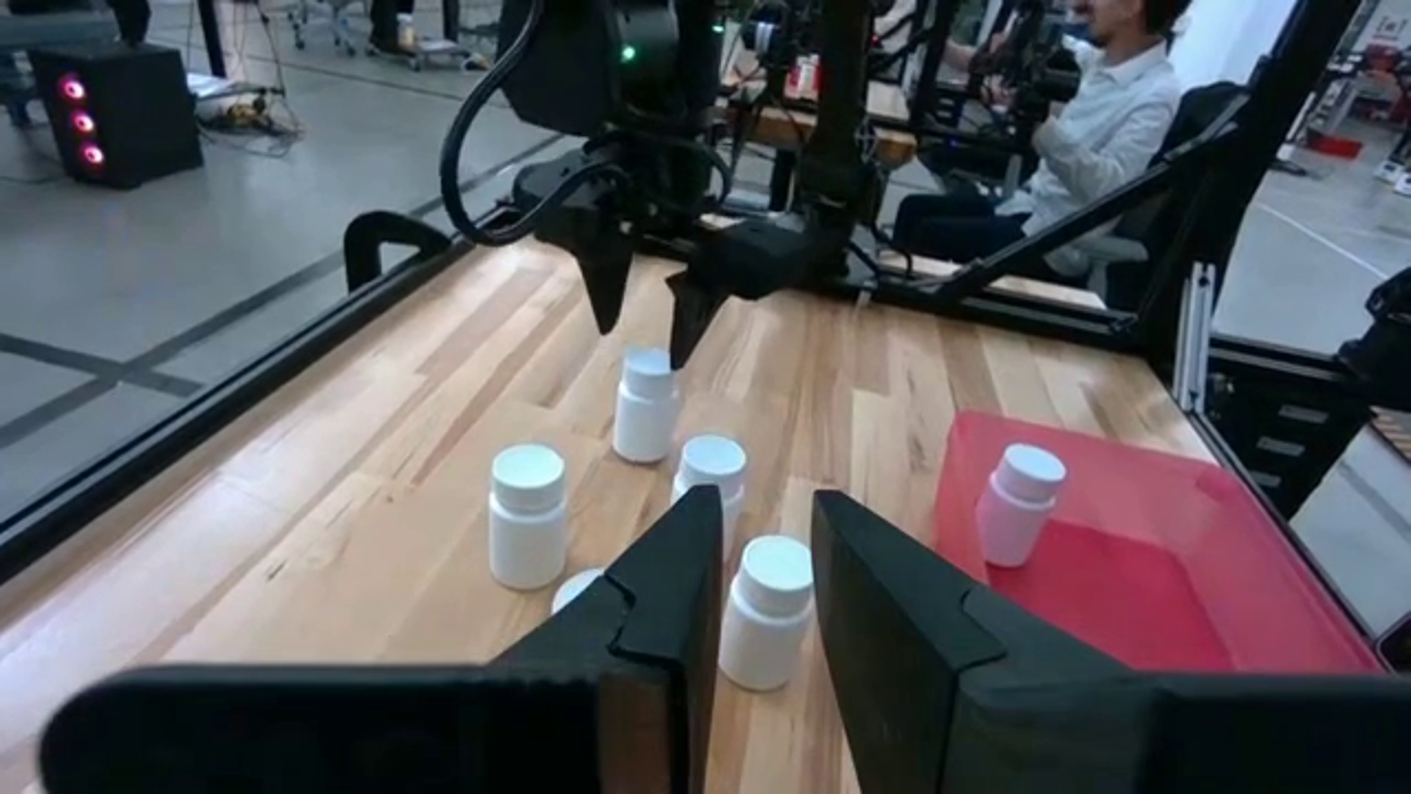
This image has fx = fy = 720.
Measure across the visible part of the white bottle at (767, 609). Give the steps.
True span ≈ 7.8 cm
Opposite edges: (750, 689), (784, 536)
Span in pixels = √((784 - 750)² + (689 - 536)²) = 157 px
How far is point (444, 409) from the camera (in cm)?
50.8
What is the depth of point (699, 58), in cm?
35.6
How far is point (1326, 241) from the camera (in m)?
3.87
